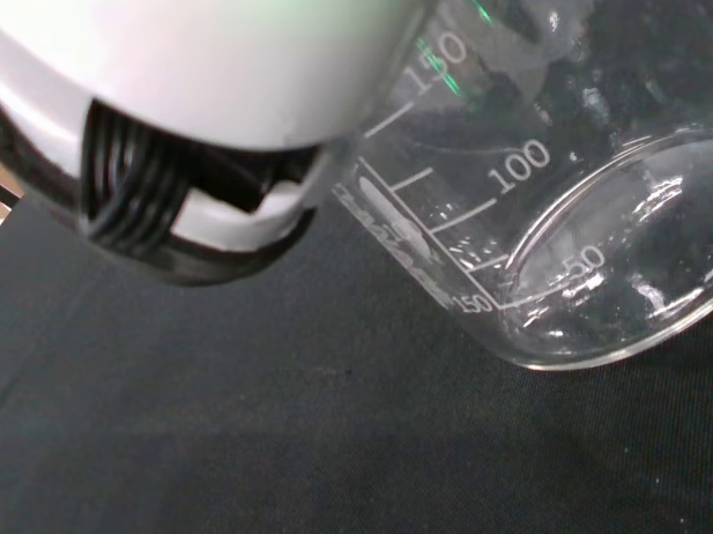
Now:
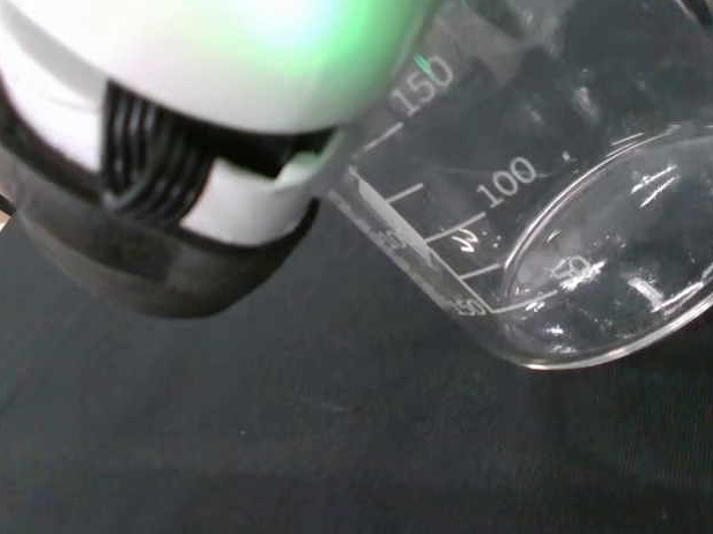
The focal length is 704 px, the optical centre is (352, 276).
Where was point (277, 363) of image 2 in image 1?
[276, 333]
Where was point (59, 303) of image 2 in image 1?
[64, 287]
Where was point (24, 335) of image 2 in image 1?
[30, 318]
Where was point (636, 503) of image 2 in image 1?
[600, 440]
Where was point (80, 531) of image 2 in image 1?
[86, 492]
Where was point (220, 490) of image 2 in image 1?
[220, 449]
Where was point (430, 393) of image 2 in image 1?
[418, 354]
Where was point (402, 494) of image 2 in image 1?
[390, 443]
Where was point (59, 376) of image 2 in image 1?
[65, 354]
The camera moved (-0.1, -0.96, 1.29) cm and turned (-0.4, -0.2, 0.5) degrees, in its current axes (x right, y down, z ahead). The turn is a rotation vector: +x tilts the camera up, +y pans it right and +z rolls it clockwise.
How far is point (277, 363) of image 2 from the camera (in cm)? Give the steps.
Same point in image 1: (276, 333)
Lens distortion: small
Corrected for the turn = (276, 333) rotated by (0.4, 0.2, -0.5) degrees = (279, 329)
Shift in y = 329 - 363 = -34 px
Pixels from centre = 329 - 276 = 53 px
Depth = (focal length * move down - pixels from centre * move ahead) / shift = (704 * (-0.96) - 53 * 1.29) / (-34) = (-675.84 - 68.37) / (-34) = -744.21 / (-34) = 21.9 cm
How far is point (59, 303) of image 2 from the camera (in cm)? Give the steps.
Same point in image 1: (64, 287)
Lens distortion: small
Corrected for the turn = (64, 287) rotated by (0.4, 0.2, -0.5) degrees = (67, 285)
Shift in y = 285 - 303 = -18 px
Pixels from centre = 285 - 276 = 9 px
Depth = (focal length * move down - pixels from centre * move ahead) / shift = (704 * (-0.96) - 9 * 1.29) / (-18) = (-675.84 - 11.61) / (-18) = -687.45 / (-18) = 38.2 cm
